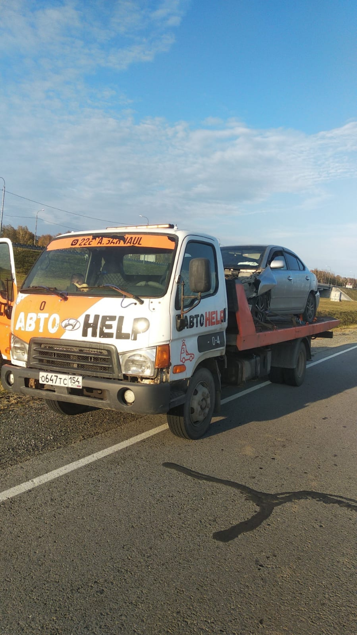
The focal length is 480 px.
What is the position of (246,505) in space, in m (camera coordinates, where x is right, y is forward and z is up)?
(0.54, 3.73, -1.47)

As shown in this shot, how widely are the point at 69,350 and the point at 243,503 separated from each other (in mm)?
2086

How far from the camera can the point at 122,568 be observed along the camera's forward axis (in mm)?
2842

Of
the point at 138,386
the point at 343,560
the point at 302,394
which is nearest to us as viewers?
the point at 343,560

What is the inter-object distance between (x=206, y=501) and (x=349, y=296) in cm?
6602

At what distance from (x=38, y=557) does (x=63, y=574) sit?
0.25 meters

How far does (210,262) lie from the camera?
5406mm

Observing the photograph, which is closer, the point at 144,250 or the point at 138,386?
the point at 138,386

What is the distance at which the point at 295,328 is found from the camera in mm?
8000

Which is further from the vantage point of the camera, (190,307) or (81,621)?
(190,307)

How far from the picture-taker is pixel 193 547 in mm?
3105

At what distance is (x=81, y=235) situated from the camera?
5445 millimetres

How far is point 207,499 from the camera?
12.4 feet

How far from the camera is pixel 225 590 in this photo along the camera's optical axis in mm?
2691

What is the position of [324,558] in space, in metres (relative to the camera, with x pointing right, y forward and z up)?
(0.94, 3.08, -1.56)

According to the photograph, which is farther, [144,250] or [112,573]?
[144,250]

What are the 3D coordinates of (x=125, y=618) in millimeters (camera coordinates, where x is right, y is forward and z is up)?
(-271, 2436, -1539)

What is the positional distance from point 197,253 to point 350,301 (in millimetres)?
61357

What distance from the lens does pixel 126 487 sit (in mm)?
3896

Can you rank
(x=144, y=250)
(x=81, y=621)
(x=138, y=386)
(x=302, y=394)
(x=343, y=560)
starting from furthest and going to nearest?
(x=302, y=394) > (x=144, y=250) > (x=138, y=386) > (x=343, y=560) > (x=81, y=621)

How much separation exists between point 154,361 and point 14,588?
2.08 meters

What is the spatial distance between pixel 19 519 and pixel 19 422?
2142mm

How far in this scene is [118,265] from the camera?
5059mm
